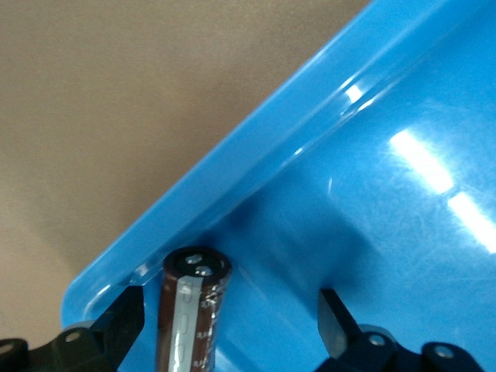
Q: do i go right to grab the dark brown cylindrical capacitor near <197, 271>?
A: No.
